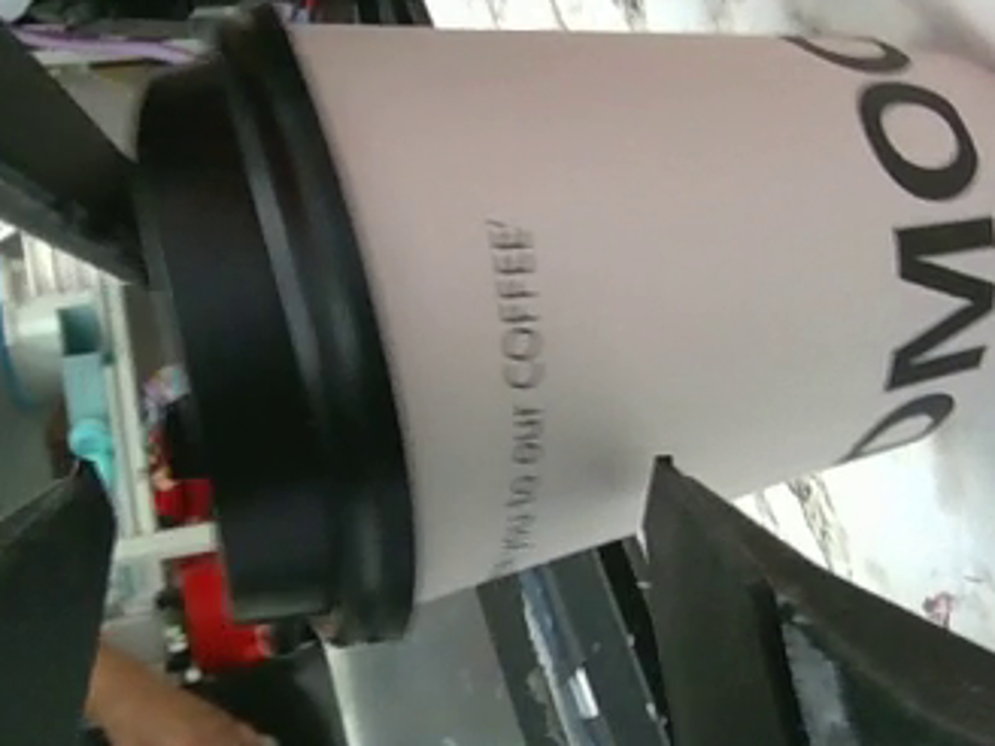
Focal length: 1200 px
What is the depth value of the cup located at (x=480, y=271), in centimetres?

approx. 13.6 centimetres

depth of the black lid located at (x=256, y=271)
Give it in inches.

approx. 5.2 inches

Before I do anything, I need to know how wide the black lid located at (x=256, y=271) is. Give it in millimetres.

approx. 22 millimetres

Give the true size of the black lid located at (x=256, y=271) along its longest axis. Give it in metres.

approx. 0.075 metres

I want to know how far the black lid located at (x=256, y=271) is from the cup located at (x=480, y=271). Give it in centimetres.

approx. 2.5 centimetres

